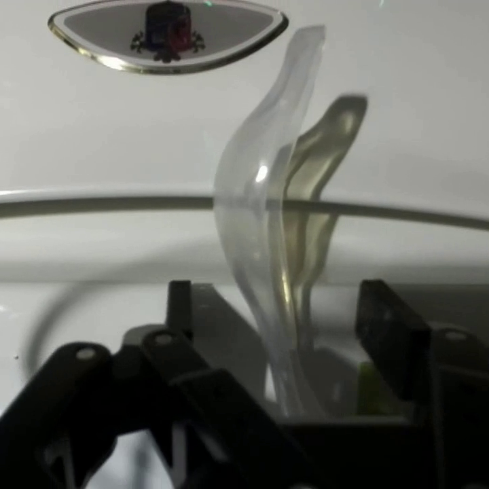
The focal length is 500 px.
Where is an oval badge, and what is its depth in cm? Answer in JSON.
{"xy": [145, 36], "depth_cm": 19.9}
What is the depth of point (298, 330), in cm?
17.4
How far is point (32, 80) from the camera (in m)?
0.20
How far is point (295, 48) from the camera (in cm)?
19.7
